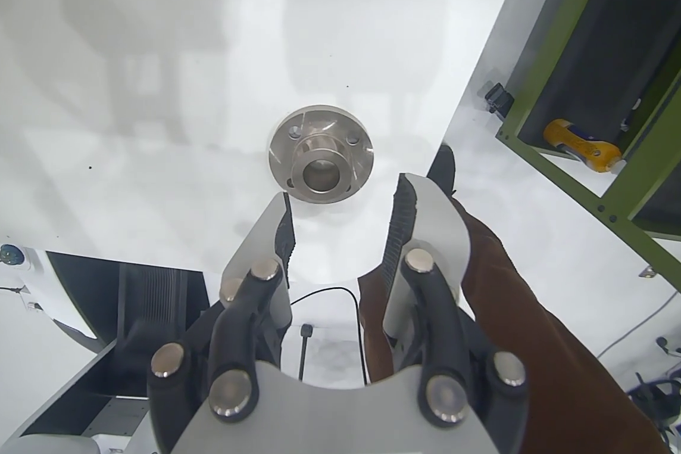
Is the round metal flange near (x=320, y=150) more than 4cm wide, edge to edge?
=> yep
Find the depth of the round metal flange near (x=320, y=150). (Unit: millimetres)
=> 134
